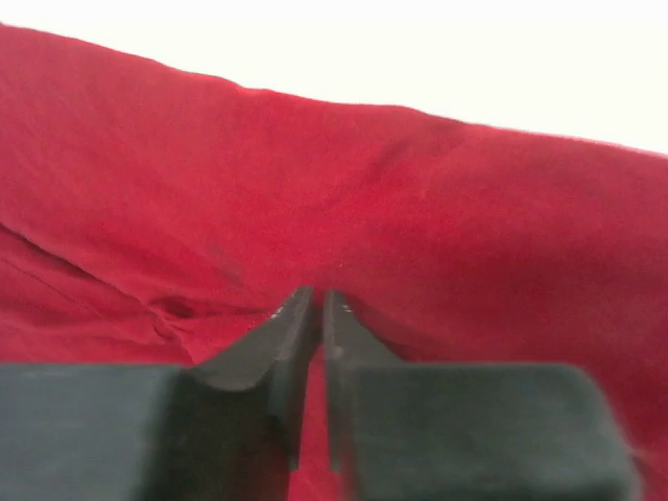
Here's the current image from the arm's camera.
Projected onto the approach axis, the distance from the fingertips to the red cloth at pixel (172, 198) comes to 5.1 cm.
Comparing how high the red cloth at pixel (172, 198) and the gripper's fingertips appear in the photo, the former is higher.
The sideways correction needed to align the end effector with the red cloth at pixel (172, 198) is 6.5 cm left.
